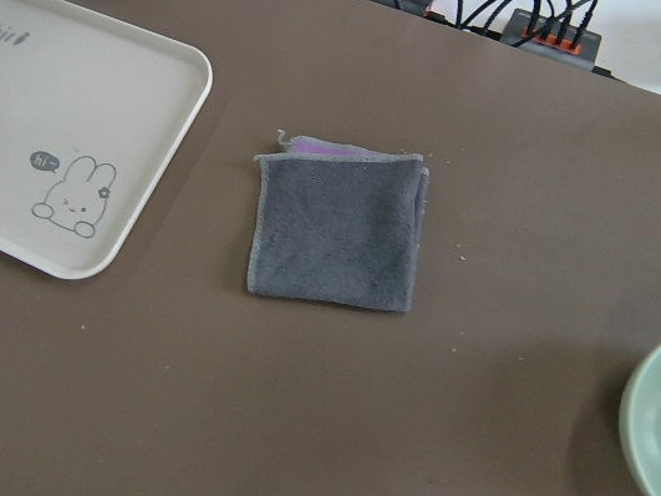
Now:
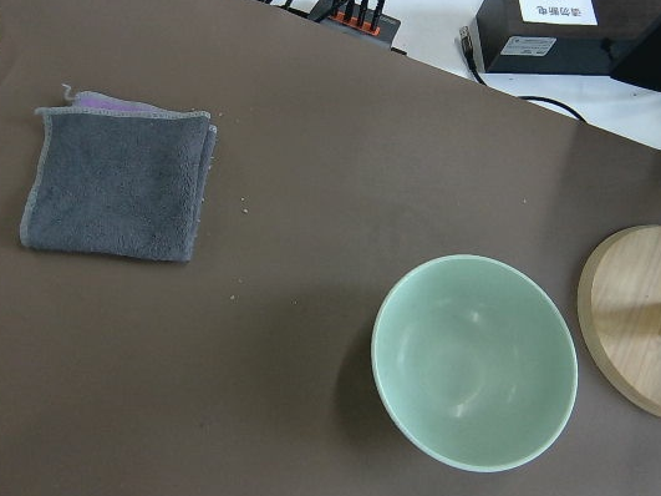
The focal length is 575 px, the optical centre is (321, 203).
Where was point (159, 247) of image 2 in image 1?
[381, 297]
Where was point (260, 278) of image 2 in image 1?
[482, 331]
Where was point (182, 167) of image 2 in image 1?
[399, 214]
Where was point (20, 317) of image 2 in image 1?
[251, 361]
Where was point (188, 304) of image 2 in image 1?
[410, 356]
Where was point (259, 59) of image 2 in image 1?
[466, 94]
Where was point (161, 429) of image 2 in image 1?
[391, 483]
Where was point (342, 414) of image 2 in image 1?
[579, 482]
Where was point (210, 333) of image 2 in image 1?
[435, 387]
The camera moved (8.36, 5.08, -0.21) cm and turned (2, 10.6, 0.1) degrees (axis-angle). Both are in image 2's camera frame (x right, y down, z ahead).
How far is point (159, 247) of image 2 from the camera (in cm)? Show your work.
Same point in image 1: (381, 297)
Lens distortion: small
With the camera's turn undone = (381, 297) rotated by (-2, -10.6, -0.1) degrees = (275, 318)
Disparity in x = 275 - 159 = 116 px
Pixels from centre = 275 - 321 = -46 px
Depth = (focal length × move right - pixels from centre × move ahead) / disparity = (575 × 8.36 - (-46) × (-0.21)) / 116 = (4807 - 9.66) / 116 = 4797.34 / 116 = 41.4 cm
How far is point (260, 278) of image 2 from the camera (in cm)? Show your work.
Same point in image 1: (482, 331)
Lens distortion: small
With the camera's turn undone = (482, 331) rotated by (-2, -10.6, -0.1) degrees = (373, 347)
Disparity in x = 373 - 260 = 113 px
Pixels from centre = 373 - 321 = 52 px
Depth = (focal length × move right - pixels from centre × move ahead) / disparity = (575 × 8.36 - 52 × (-0.21)) / 113 = (4807 - (-10.92)) / 113 = 4817.92 / 113 = 42.6 cm
